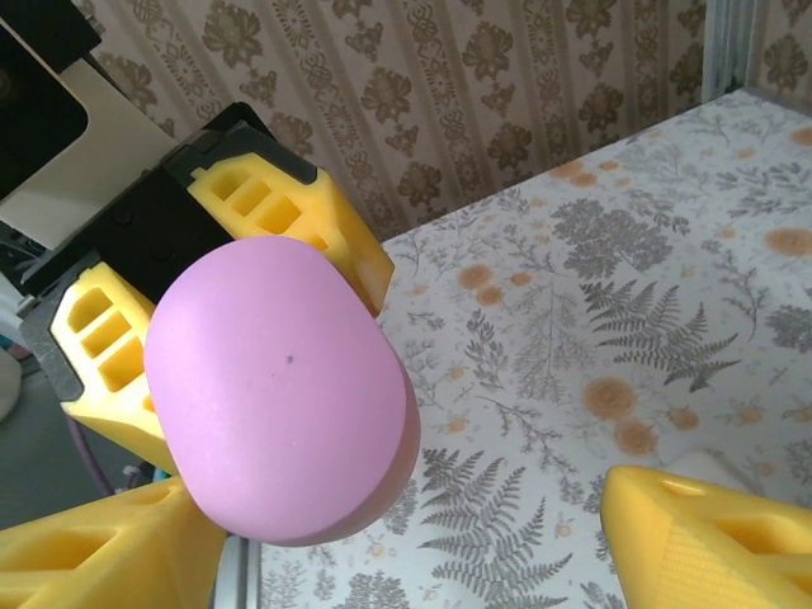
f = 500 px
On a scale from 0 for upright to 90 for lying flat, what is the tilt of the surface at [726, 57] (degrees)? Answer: 3
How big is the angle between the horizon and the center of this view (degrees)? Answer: 40
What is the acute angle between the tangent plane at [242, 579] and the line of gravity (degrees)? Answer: 88
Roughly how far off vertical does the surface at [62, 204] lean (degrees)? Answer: 4
